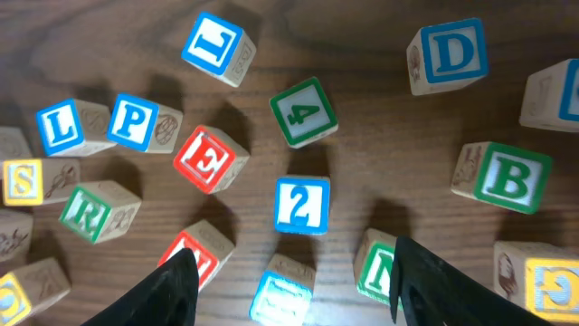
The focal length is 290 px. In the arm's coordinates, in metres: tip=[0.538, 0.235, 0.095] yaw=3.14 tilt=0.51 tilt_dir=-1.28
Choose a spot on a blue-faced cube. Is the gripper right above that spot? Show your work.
Blue-faced cube: at (302, 191)
Where the gripper would land: (306, 231)
Error right in the picture ~ -0.002 m
Error up in the picture ~ 0.022 m
Picture right, in the arm's axes = (cos(yaw), sin(yaw)) = (cos(3.14), sin(3.14)) = (-1.000, 0.002)
Picture up, in the arm's axes = (-sin(yaw), cos(yaw)) = (-0.002, -1.000)
Move = error right * picture right + error up * picture up = -0.002 * (-1.000, 0.002) + 0.022 * (-0.002, -1.000) = (0.002, -0.022) m
Target = tip + move = (0.538, 0.235) + (0.002, -0.022) = (0.540, 0.213) m
Distance to move = sqrt(0.002**2 + (-0.022)**2) = 0.022 m
Lined up (within 0.02 m)? 0.022 >= 0.02, so no
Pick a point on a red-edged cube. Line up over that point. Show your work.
Red-edged cube: at (212, 158)
Where the gripper would land: (306, 231)
Error right in the picture ~ -0.054 m
Error up in the picture ~ 0.041 m
Picture right, in the arm's axes = (cos(yaw), sin(yaw)) = (cos(3.14), sin(3.14)) = (-1.000, 0.002)
Picture up, in the arm's axes = (-sin(yaw), cos(yaw)) = (-0.002, -1.000)
Move = error right * picture right + error up * picture up = -0.054 * (-1.000, 0.002) + 0.041 * (-0.002, -1.000) = (0.054, -0.041) m
Target = tip + move = (0.538, 0.235) + (0.054, -0.041) = (0.592, 0.194) m
Distance to move = sqrt(0.054**2 + (-0.041)**2) = 0.068 m
Lined up already (within 0.02 m)? 0.068 >= 0.02, so no
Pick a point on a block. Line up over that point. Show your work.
Block: at (220, 46)
Where the gripper would land: (306, 231)
Error right in the picture ~ -0.049 m
Error up in the picture ~ 0.105 m
Picture right, in the arm's axes = (cos(yaw), sin(yaw)) = (cos(3.14), sin(3.14)) = (-1.000, 0.002)
Picture up, in the arm's axes = (-sin(yaw), cos(yaw)) = (-0.002, -1.000)
Move = error right * picture right + error up * picture up = -0.049 * (-1.000, 0.002) + 0.105 * (-0.002, -1.000) = (0.049, -0.105) m
Target = tip + move = (0.538, 0.235) + (0.049, -0.105) = (0.587, 0.130) m
Distance to move = sqrt(0.049**2 + (-0.105)**2) = 0.116 m
Lined up already (within 0.02 m)? 0.116 >= 0.02, so no
